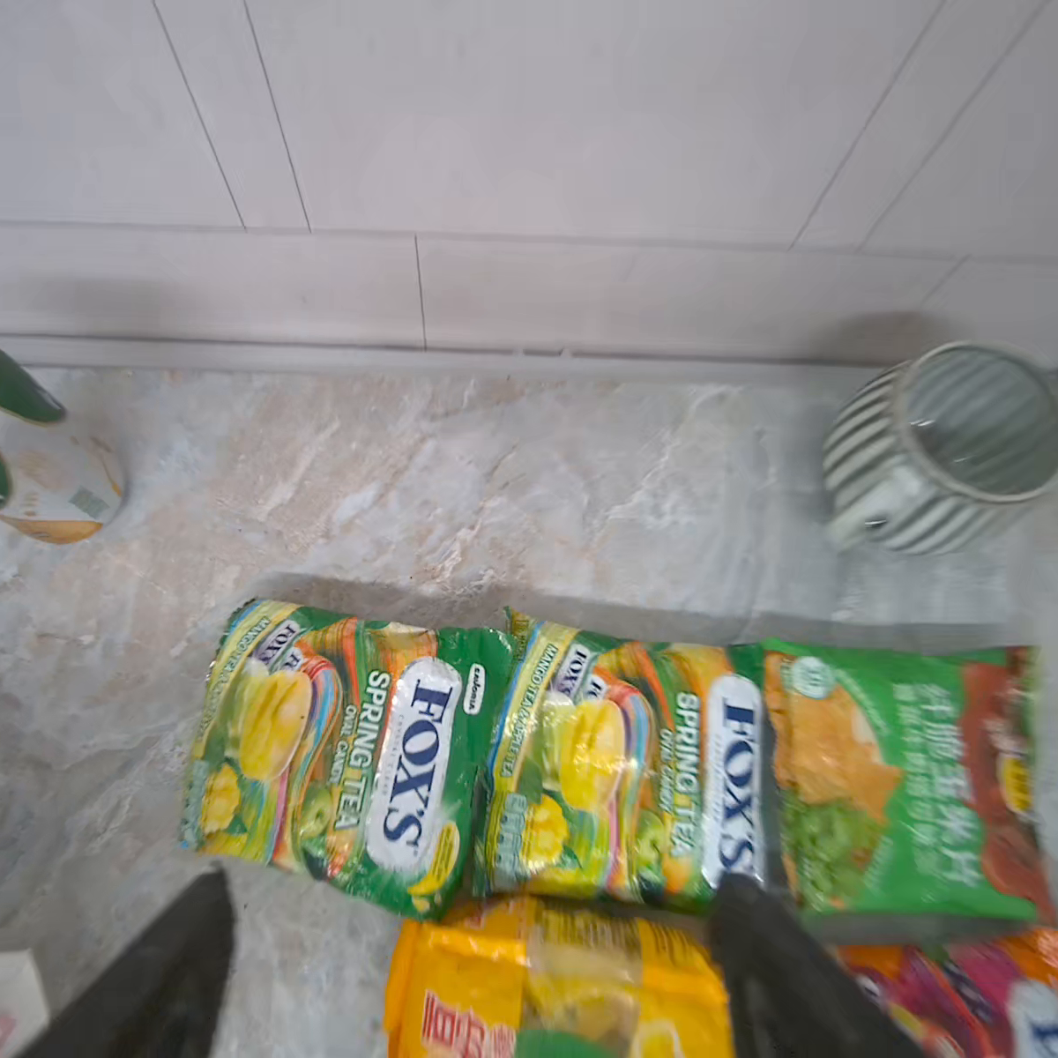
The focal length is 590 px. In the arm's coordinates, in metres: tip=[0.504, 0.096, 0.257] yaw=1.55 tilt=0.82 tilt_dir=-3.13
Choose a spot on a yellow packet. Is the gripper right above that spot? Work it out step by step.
Yellow packet: pixel (525, 979)
Where the gripper would land: (477, 836)
Gap right in the picture ≈ 0.020 m
Gap up in the picture ≈ -0.050 m
Picture right, in the arm's axes = (cos(yaw), sin(yaw)) = (cos(1.55), sin(1.55)) = (0.021, 1.000)
Picture up, in the arm's axes = (-sin(yaw), cos(yaw)) = (-1.000, 0.021)
Move = gap right × picture right + gap up × picture up = 0.020 × (0.021, 1.000) + (-0.050) × (-1.000, 0.021) = (0.050, 0.019) m
Target = tip + move = (0.504, 0.096) + (0.050, 0.019) = (0.554, 0.115) m
Distance to move = √(0.050² + 0.019²) = 0.053 m
Lined up (within 0.02 m)? 0.053 ≥ 0.02, so no
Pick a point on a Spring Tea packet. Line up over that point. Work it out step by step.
Spring Tea packet: pixel (630, 806)
Where the gripper would land: (477, 836)
Gap right in the picture ≈ 0.074 m
Gap up in the picture ≈ 0.014 m
Picture right, in the arm's axes = (cos(yaw), sin(yaw)) = (cos(1.55), sin(1.55)) = (0.021, 1.000)
Picture up, in the arm's axes = (-sin(yaw), cos(yaw)) = (-1.000, 0.021)
Move = gap right × picture right + gap up × picture up = 0.074 × (0.021, 1.000) + 0.014 × (-1.000, 0.021) = (-0.012, 0.074) m
Target = tip + move = (0.504, 0.096) + (-0.012, 0.074) = (0.492, 0.170) m
Distance to move = √((-0.012)² + 0.074²) = 0.075 m
Lined up already (within 0.02 m)? 0.075 ≥ 0.02, so no
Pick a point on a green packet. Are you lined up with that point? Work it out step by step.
Green packet: pixel (342, 740)
Where the gripper would land: (477, 836)
Gap right in the picture ≈ -0.066 m
Gap up in the picture ≈ 0.043 m
Picture right, in the arm's axes = (cos(yaw), sin(yaw)) = (cos(1.55), sin(1.55)) = (0.021, 1.000)
Picture up, in the arm's axes = (-sin(yaw), cos(yaw)) = (-1.000, 0.021)
Move = gap right × picture right + gap up × picture up = -0.066 × (0.021, 1.000) + 0.043 × (-1.000, 0.021) = (-0.044, -0.065) m
Target = tip + move = (0.504, 0.096) + (-0.044, -0.065) = (0.460, 0.031) m
Distance to move = √((-0.044)² + (-0.065)²) = 0.078 m
Lined up (within 0.02 m)? 0.078 ≥ 0.02, so no
